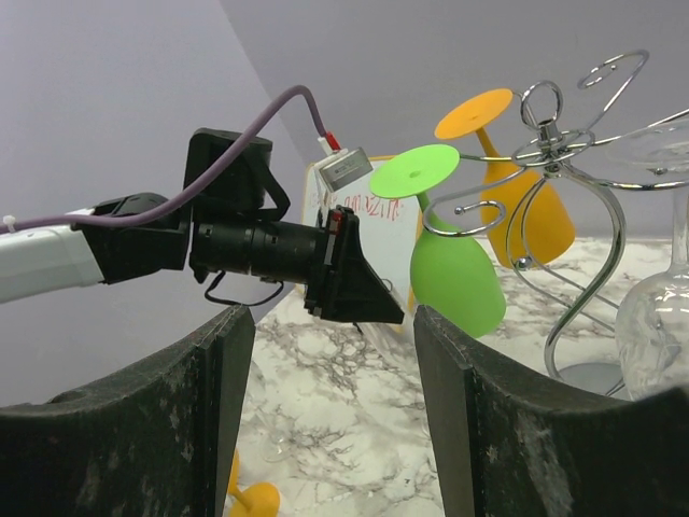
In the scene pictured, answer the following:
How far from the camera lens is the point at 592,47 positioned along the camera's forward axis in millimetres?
552

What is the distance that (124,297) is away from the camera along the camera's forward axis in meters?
0.78

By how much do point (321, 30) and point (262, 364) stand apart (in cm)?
63.8

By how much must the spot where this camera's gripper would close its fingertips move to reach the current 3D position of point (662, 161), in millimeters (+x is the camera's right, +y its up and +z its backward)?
(165, 70, -61)

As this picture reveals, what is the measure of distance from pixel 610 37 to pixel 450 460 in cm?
63.4

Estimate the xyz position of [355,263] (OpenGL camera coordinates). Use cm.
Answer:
(0.7, -0.2, -38.5)

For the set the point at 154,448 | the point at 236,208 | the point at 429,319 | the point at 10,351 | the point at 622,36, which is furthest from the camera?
the point at 10,351

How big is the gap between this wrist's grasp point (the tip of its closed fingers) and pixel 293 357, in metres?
0.65

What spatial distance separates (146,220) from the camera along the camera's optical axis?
1.067 ft

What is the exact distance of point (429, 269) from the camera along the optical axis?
0.37 meters

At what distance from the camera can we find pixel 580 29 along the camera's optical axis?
21.55 inches

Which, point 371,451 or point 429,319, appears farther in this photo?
point 371,451

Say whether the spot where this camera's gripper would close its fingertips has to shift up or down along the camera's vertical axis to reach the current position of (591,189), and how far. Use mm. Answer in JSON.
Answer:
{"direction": "up", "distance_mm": 73}

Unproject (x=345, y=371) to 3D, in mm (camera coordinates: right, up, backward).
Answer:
(-5, -178, -688)

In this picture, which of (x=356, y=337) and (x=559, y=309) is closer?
(x=559, y=309)

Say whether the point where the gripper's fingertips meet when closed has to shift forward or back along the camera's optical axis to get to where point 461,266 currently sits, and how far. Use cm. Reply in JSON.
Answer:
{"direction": "forward", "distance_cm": 21.6}

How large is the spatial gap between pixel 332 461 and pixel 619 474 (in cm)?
56.6

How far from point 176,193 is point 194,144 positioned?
54.5 cm

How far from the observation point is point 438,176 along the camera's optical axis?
0.32 meters

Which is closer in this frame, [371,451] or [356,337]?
[371,451]

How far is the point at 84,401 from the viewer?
2.67 inches

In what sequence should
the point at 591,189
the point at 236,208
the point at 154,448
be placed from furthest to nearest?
1. the point at 236,208
2. the point at 591,189
3. the point at 154,448

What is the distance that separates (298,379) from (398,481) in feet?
0.90

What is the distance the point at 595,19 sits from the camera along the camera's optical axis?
0.53 m

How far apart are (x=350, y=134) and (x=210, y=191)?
61.0cm

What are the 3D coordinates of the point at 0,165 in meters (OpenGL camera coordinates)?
(-0.535, 0.148, -0.643)

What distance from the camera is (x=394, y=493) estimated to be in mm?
480
